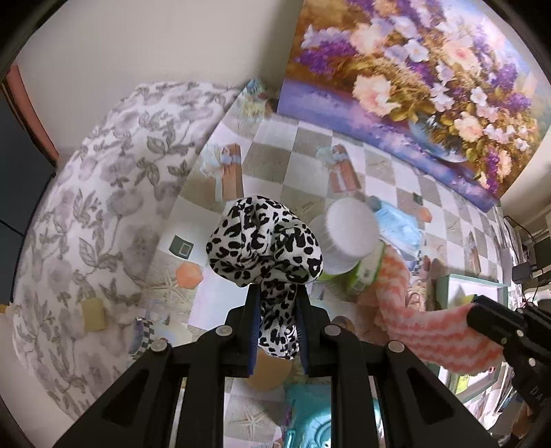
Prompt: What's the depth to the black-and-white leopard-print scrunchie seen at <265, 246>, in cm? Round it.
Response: It's about 11 cm away.

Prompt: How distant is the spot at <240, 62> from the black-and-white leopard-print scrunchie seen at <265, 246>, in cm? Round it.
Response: Straight line: 42 cm.

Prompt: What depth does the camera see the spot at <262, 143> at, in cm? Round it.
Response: Close to 31 cm.

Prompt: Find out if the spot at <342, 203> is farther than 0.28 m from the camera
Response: No

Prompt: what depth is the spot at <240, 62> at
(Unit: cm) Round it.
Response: Somewhere near 32 cm.

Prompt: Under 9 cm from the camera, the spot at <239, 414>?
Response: No

